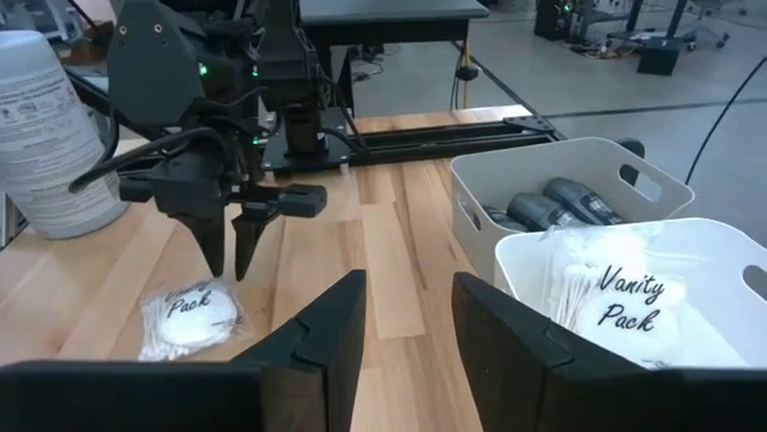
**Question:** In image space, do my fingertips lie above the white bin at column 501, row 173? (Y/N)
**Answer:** N.

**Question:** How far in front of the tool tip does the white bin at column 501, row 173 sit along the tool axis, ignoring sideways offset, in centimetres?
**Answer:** 32.2 centimetres ahead.

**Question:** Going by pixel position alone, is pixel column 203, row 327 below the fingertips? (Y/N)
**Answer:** Y.

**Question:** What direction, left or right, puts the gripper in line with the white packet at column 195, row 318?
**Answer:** For the white packet at column 195, row 318, it's left.

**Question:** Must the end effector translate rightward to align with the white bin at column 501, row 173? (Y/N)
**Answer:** Y

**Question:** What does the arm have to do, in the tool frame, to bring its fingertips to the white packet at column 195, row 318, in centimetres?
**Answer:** Go 16.7 centimetres left, 13.8 centimetres down and 18.1 centimetres forward.

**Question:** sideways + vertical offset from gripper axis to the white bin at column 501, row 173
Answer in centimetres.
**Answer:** The sideways and vertical offset from the gripper's axis to the white bin at column 501, row 173 is 12.2 centimetres right and 4.8 centimetres down.

